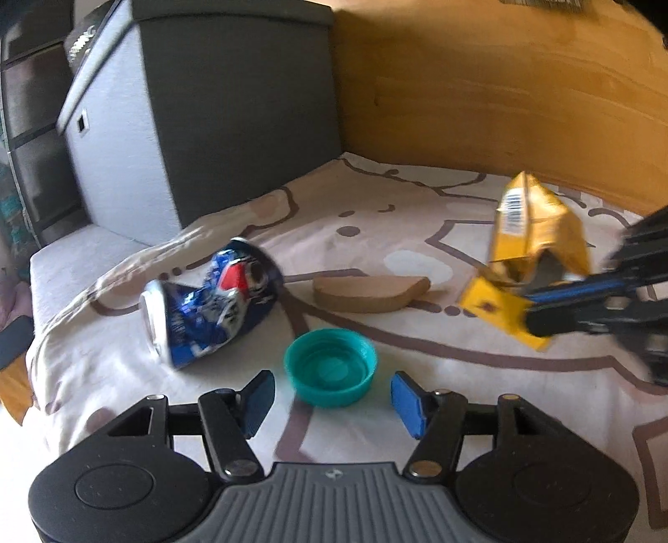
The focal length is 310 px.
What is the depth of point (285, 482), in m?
0.056
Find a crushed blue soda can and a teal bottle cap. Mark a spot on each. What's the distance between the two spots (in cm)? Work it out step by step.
Crushed blue soda can: pixel (213, 308), depth ≈ 18.0 cm
Teal bottle cap: pixel (329, 366), depth ≈ 17.2 cm
Gap in the image plane ≈ 7.8 cm
Depth gap = 18.0 - 17.2 = 0.8 cm
Total distance = √(gap in the image plane² + depth gap²) = √(7.8² + 0.8²) = 7.8 cm
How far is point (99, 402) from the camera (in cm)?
16.1
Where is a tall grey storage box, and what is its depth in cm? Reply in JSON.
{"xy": [234, 125], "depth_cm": 33.3}
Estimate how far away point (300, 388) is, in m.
0.153
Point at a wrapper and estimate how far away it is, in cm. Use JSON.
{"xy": [530, 250], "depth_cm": 12.5}
